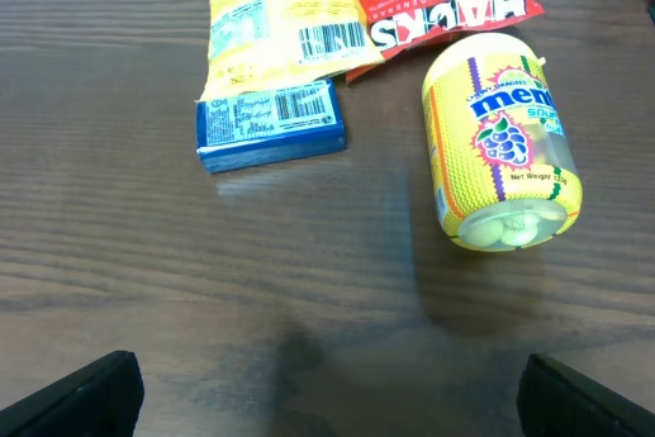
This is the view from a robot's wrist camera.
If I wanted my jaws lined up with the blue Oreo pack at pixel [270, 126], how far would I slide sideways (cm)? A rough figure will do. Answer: left by 3 centimeters
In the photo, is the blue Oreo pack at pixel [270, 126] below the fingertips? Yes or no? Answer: no
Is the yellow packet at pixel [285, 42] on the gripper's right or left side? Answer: left
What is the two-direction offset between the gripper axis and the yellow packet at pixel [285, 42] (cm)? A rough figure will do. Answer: left by 2 centimeters / up by 6 centimeters
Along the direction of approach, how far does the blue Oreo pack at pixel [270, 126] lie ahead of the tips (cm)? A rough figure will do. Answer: 15 centimeters
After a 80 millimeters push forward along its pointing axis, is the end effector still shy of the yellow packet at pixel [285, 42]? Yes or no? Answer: yes
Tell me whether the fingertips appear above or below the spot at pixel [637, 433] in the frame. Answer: above
